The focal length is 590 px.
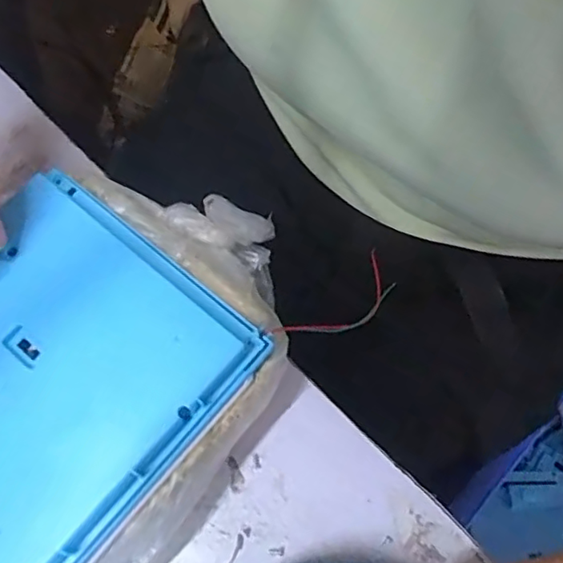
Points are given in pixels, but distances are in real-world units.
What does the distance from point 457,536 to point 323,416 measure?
0.254 ft

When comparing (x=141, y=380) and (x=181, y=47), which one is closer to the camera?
(x=141, y=380)

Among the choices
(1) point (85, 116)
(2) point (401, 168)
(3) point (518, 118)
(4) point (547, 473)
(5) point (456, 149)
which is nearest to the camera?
(3) point (518, 118)

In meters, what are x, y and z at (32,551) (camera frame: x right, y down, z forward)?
(-0.086, 0.093, 0.204)

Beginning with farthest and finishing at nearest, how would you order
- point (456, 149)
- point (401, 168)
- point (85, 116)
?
point (85, 116)
point (401, 168)
point (456, 149)

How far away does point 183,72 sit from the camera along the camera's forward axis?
0.72m

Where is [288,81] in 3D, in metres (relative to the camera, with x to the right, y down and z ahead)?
(0.003, -0.086, 0.253)

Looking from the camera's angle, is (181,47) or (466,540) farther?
(181,47)

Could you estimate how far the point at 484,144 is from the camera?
0.697ft

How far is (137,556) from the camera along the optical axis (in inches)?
8.98

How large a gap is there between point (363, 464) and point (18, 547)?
146mm

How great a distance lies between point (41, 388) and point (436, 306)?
23.4cm

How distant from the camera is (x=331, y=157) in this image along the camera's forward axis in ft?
1.08

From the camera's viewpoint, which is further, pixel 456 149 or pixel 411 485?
pixel 411 485

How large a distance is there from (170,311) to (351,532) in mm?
127

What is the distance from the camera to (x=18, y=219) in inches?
9.77

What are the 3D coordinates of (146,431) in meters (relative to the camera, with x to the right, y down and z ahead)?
(-0.050, 0.056, 0.220)

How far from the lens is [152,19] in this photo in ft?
2.27

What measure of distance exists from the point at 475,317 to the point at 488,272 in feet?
0.11

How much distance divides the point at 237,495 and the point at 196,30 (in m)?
0.58

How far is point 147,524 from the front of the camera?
226mm

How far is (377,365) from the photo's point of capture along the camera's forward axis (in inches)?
15.11

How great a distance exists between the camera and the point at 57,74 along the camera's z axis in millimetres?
740
